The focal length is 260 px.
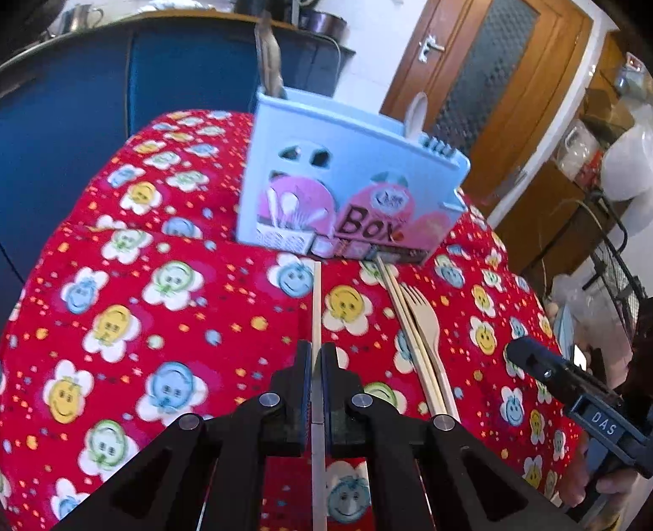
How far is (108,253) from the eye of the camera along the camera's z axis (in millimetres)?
146

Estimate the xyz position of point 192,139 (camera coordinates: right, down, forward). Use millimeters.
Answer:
(-176, -170, 285)

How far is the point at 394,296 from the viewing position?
0.659 feet

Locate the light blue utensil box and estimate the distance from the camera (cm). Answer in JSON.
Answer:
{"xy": [346, 190], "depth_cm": 16.8}

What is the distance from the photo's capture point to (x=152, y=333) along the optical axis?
0.416 feet

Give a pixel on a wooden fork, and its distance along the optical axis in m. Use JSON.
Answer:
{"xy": [426, 321], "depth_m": 0.189}

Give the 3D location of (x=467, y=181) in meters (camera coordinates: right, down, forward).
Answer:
(0.829, -0.499, 1.319)

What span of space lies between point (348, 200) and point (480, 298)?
18.0 cm

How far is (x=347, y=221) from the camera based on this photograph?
186 mm

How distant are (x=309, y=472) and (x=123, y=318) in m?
0.142

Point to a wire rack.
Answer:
[621,266]

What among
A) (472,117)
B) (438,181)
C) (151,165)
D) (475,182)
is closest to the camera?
(438,181)

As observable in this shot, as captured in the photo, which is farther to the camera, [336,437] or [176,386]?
[176,386]

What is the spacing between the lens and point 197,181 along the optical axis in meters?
0.229

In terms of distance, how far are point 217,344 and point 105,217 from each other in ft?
0.549

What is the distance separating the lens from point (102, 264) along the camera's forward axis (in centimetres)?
13.9

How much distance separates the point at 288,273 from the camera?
18.8cm

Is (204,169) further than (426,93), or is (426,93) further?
(426,93)

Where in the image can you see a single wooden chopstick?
(316,304)

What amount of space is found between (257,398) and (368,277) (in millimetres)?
150

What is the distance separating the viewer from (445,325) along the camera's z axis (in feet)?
0.657
